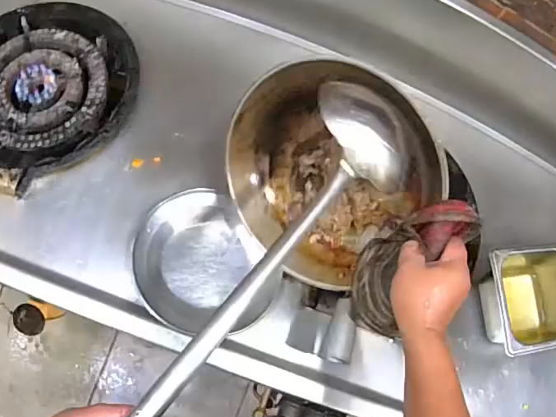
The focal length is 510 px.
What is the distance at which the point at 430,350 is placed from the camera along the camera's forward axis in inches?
18.36

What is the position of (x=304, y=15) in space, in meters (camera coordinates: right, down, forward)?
(0.051, -0.333, 0.825)

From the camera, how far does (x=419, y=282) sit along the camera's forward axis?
487 mm

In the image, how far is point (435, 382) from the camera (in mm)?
447

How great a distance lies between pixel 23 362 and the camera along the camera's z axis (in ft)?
4.13

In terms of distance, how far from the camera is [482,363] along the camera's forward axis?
741 millimetres

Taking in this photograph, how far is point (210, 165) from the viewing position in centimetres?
74.2

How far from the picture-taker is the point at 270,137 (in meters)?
0.64

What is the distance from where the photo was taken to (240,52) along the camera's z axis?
83.1cm

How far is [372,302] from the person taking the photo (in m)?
0.54

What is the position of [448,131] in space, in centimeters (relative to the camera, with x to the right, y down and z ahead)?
(29.3, -13.8, 83.1)

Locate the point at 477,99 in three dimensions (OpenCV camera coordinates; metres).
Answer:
(0.362, -0.206, 0.853)
